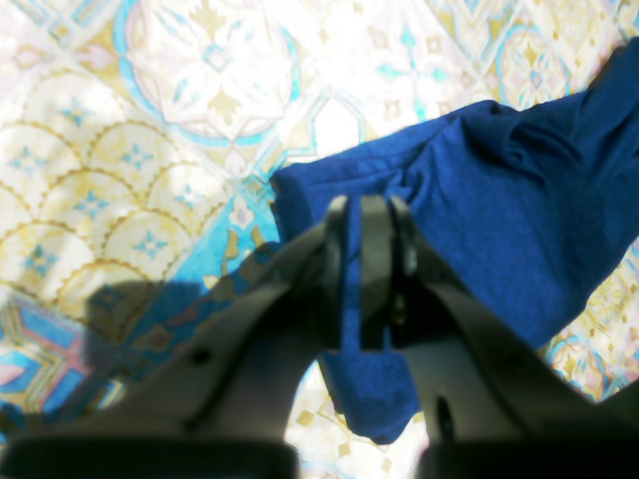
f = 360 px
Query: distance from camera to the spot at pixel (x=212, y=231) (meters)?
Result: approx. 0.185 m
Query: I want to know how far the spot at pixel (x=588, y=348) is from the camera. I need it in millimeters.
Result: approx. 285 mm
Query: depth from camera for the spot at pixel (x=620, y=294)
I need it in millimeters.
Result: approx. 305 mm
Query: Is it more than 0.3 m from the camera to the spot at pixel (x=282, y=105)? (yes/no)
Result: no
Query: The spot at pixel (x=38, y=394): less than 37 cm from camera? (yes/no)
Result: yes
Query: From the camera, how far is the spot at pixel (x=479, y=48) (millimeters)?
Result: approx. 243 mm
